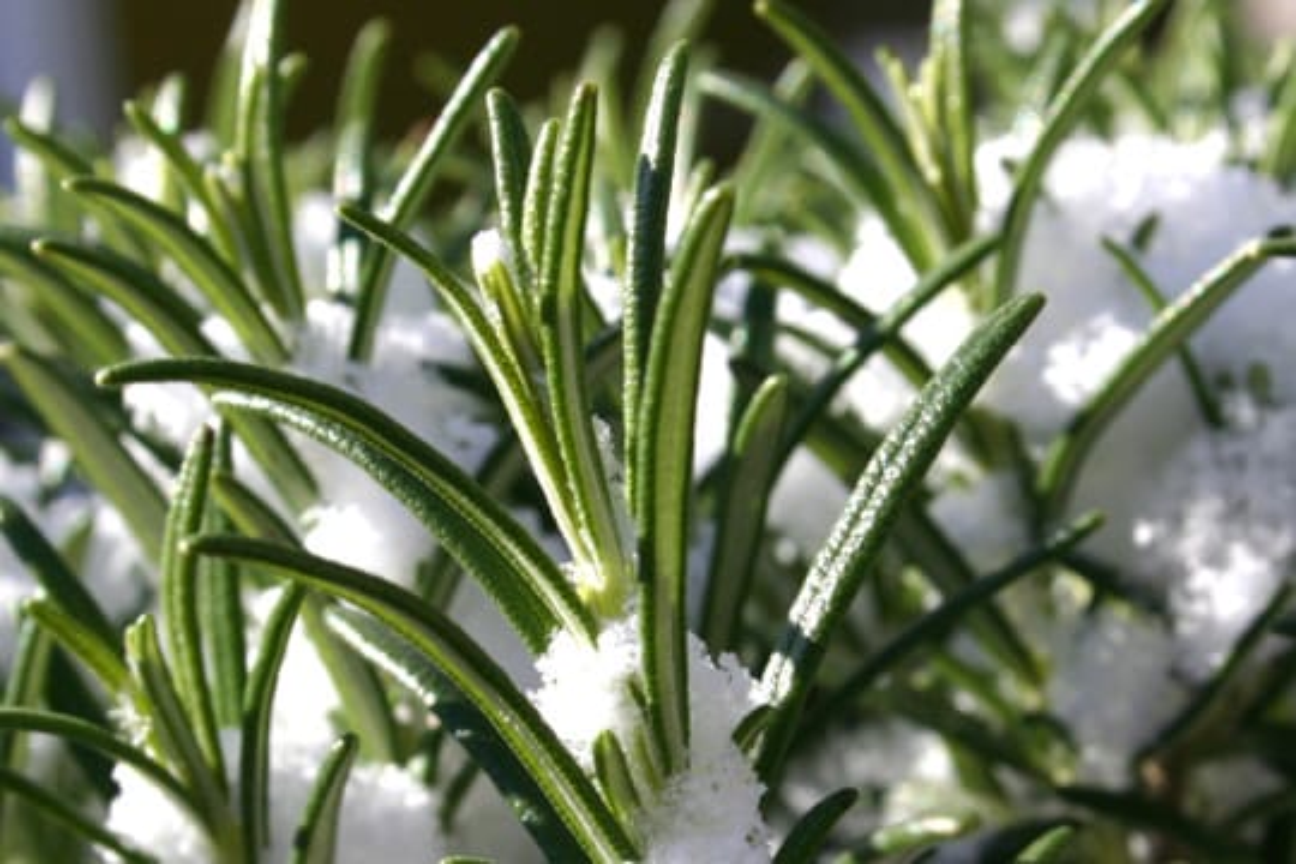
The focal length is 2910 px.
### The needle-like leaf near (x=877, y=519) is how far from the camera?
127 mm

### Do you think point (x=1263, y=534) or point (x=524, y=402) is closer to the camera?
point (x=524, y=402)

### Is the green leaf near (x=673, y=466) at less than 50 mm from the camera? (yes/no)
no

### What's the distance to point (x=258, y=162) from the camera position?
163 mm

### how far away is point (x=656, y=730) from the camera in this shot
125 mm

### What's the spatial distance between the green leaf near (x=673, y=466) and the needle-like leaf near (x=877, y=519)?
10 mm

### Distance, point (x=258, y=162) to point (x=656, y=730)?
52 mm

